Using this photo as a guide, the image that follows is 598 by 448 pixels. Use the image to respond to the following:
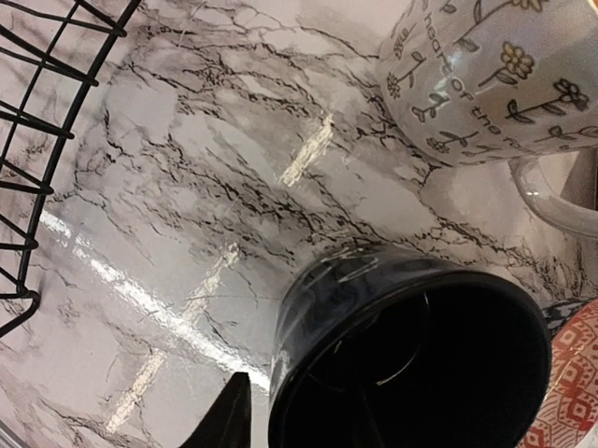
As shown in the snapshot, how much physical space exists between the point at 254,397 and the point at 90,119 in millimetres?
170

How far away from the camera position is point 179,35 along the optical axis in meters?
0.140

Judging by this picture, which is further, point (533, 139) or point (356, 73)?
point (356, 73)

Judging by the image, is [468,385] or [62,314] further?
[62,314]

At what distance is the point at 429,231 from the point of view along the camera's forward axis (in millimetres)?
154

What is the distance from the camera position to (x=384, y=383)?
0.150 meters

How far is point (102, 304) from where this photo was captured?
145mm

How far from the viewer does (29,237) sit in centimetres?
11.7

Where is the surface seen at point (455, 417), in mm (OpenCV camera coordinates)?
(66, 78, 100)

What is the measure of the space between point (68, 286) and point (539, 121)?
213mm

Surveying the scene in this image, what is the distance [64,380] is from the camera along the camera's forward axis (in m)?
0.145

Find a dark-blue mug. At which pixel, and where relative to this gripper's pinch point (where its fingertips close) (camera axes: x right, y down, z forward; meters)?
(411, 355), offset (0.061, 0.017, 0.056)

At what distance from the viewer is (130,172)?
0.469 feet

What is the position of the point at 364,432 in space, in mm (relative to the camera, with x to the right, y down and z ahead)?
(18, 52, 66)

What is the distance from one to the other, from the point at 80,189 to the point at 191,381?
11.6 cm

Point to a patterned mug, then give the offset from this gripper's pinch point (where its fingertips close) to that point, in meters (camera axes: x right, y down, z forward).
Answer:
(486, 75), offset (0.053, -0.093, -0.022)

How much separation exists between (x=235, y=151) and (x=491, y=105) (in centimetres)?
10.8

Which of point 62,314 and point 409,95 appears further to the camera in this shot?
point 62,314

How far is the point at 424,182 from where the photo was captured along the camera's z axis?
0.152 m
